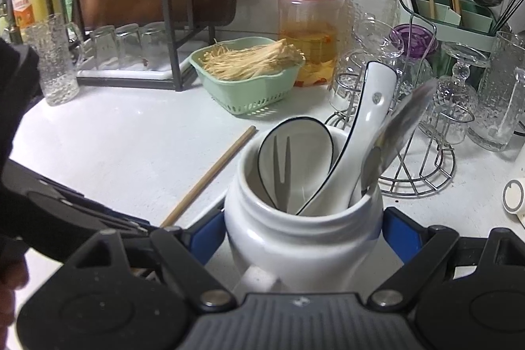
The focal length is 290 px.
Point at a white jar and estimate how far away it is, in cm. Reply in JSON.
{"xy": [298, 254], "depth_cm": 10.7}
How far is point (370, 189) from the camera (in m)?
0.113
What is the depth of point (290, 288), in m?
0.113
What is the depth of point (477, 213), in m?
0.269
